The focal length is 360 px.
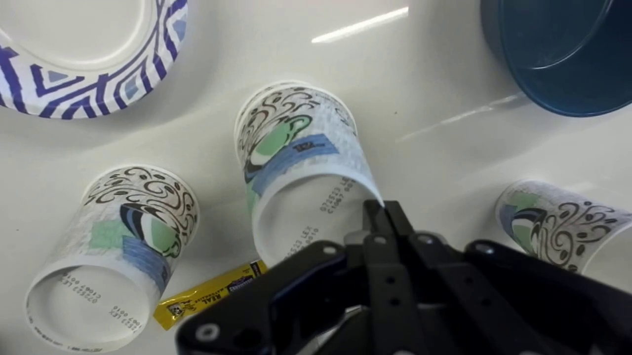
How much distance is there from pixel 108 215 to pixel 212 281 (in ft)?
0.443

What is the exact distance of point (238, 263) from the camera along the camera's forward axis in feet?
1.086

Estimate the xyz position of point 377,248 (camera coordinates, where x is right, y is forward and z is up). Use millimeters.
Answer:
(20, 123, -23)

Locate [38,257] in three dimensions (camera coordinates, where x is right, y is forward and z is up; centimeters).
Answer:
(-22.5, 29.1, -6.2)

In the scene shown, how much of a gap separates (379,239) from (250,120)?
152mm

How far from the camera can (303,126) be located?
203 millimetres

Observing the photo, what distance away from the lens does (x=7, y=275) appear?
0.955 ft

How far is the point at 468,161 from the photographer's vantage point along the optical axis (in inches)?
13.43

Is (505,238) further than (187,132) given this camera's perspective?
Yes

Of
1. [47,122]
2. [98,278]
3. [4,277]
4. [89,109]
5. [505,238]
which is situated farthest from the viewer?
[505,238]

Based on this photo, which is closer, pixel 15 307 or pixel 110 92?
pixel 110 92

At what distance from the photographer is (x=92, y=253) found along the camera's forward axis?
189 millimetres

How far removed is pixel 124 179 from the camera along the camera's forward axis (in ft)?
0.854

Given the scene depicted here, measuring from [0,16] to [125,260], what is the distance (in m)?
0.177

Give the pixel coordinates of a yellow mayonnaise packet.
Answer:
(213, 293)

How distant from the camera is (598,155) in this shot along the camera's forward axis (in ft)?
1.211

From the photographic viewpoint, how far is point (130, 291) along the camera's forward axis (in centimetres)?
19.9

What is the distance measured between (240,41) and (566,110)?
242 millimetres
